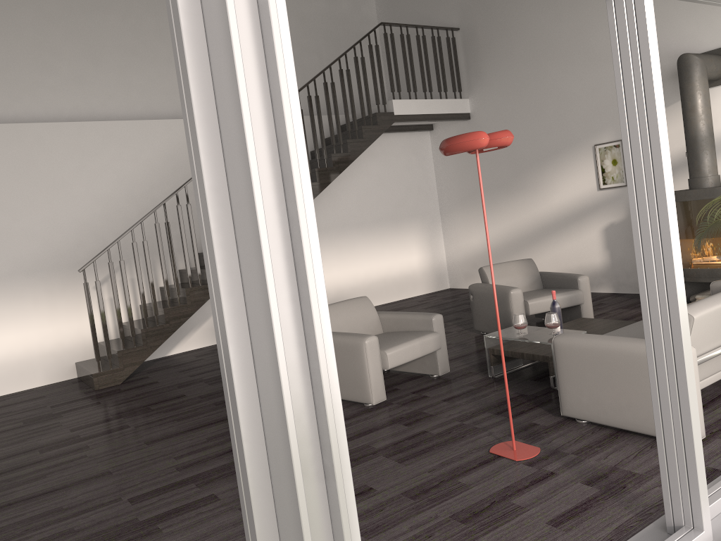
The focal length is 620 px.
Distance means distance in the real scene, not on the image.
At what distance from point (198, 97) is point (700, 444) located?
220 cm

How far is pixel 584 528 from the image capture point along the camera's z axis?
2.63 meters

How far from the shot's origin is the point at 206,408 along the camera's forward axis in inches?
208

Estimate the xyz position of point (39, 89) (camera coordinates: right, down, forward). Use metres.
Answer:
(-4.18, -2.04, 8.14)

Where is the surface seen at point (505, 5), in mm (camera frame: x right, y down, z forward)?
(2062, -3407, 8848)

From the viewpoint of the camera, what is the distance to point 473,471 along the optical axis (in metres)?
3.34

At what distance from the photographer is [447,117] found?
9.44 metres

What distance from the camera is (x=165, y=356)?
793cm

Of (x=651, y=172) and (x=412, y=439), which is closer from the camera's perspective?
(x=651, y=172)

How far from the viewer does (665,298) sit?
235 cm

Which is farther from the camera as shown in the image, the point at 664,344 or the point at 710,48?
the point at 710,48

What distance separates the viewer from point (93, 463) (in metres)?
4.29

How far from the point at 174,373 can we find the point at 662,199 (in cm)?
572

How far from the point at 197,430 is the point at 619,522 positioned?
312 centimetres

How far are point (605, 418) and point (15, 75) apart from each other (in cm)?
795

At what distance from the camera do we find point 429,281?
411 inches

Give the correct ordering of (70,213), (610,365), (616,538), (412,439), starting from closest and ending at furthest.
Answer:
1. (616,538)
2. (610,365)
3. (412,439)
4. (70,213)

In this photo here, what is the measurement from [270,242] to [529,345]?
3895mm

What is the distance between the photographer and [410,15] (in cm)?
1052

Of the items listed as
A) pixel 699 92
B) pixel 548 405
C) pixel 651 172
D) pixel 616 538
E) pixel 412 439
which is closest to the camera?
pixel 651 172

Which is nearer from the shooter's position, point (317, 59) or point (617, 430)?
point (617, 430)

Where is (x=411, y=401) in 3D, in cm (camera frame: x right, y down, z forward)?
(38, 117, 470)

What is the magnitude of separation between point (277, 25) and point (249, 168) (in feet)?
1.07
